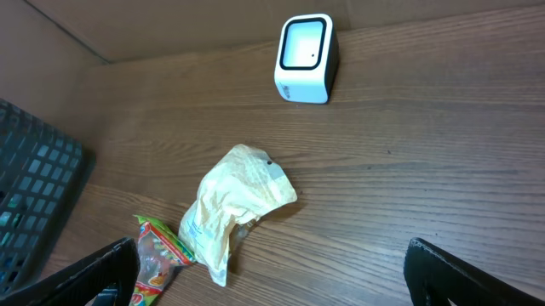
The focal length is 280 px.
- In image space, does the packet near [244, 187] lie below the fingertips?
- No.
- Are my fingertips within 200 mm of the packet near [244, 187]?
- No.
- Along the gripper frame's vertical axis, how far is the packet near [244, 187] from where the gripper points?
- Down: 140 mm.
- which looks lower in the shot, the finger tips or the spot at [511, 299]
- The spot at [511, 299].
